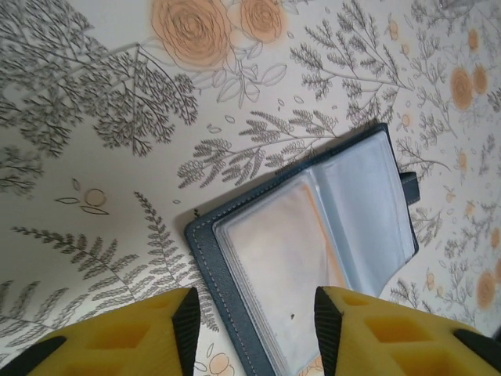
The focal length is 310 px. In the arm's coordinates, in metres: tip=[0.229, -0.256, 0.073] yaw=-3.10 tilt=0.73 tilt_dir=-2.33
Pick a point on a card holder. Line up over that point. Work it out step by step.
Card holder: at (327, 223)
Where the gripper would land: (193, 267)
Error right in the picture ≈ 0.078 m
Error up in the picture ≈ 0.016 m
Picture right, in the arm's axes = (cos(yaw), sin(yaw)) = (cos(-3.10), sin(-3.10)) = (-0.999, -0.042)
Picture up, in the arm's axes = (-sin(yaw), cos(yaw)) = (0.042, -0.999)
Move = error right × picture right + error up × picture up = 0.078 × (-0.999, -0.042) + 0.016 × (0.042, -0.999) = (-0.077, -0.019) m
Goal = tip + move = (0.229, -0.256) + (-0.077, -0.019) = (0.152, -0.275) m
Distance to move = √((-0.077)² + (-0.019)²) = 0.079 m
Lined up before the move (within 0.02 m)? 0.079 ≥ 0.02, so no
